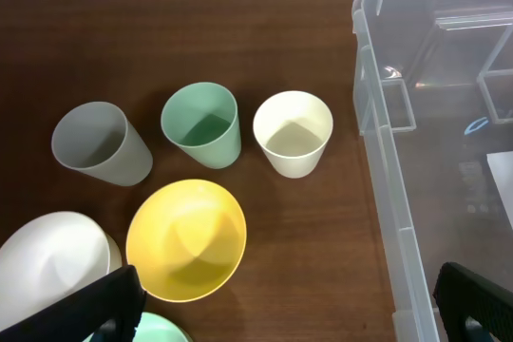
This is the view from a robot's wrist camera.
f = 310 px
How far to the side of the end effector does the white bowl at (x=60, y=253) lie in inches? Return JSON. Use signs: + is right.
=> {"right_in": -10}
How far forward of the tool tip is the grey plastic cup at (x=98, y=146), along the tool axis in inches? Return JSON.
=> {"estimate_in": 10}
The grey plastic cup at (x=98, y=146) sideways from the fingers: how far in inches? Return JSON. Use signs: + is right.
=> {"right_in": -9}
Relative to my gripper, is the yellow bowl at (x=187, y=237) on the left or the right? Return JSON.
=> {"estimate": "left"}
how far do I still have to push forward to be even with the white bowl at (x=60, y=253)
Measure in inches. Return JSON.
=> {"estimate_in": 8}
